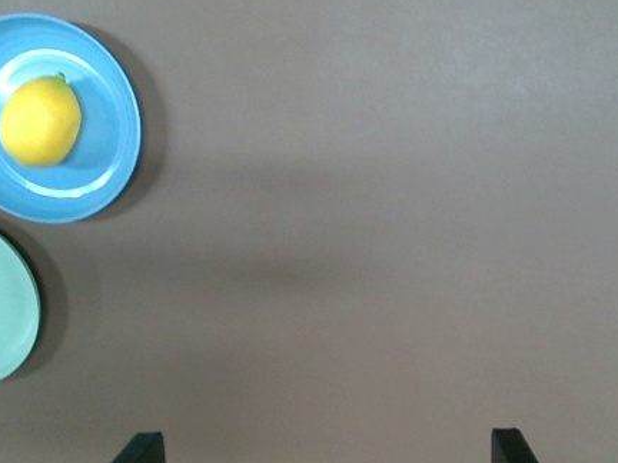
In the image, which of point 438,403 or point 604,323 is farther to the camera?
point 438,403

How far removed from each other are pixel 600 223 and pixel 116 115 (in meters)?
0.497

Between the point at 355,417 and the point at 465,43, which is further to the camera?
the point at 355,417

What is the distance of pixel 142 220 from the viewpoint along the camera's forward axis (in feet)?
1.978

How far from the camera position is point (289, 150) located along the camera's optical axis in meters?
0.563

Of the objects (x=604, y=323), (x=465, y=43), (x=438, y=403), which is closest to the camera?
(x=465, y=43)

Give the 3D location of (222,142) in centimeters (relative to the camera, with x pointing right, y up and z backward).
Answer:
(-8.6, 9.0, -57.2)

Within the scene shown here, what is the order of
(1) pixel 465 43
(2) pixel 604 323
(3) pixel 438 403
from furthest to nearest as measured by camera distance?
(3) pixel 438 403, (2) pixel 604 323, (1) pixel 465 43

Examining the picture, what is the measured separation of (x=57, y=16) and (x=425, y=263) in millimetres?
440

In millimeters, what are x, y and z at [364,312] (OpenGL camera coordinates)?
(60, -87, -590)

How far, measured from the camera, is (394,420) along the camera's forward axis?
0.614 metres

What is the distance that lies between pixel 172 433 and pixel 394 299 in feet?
1.003

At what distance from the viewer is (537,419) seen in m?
0.589

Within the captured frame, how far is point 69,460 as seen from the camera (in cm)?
68.4

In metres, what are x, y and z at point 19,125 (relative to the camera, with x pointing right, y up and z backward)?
(-0.260, 0.096, -0.527)

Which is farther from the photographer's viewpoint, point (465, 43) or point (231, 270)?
point (231, 270)

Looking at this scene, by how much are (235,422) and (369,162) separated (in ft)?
1.097

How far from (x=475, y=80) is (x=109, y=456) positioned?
0.592 metres

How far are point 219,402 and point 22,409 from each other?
23.6 centimetres

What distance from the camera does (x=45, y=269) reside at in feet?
2.071

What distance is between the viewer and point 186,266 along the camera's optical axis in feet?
1.993

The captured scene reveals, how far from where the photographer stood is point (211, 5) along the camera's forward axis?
543 mm

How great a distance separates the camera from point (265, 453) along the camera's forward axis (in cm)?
64.6
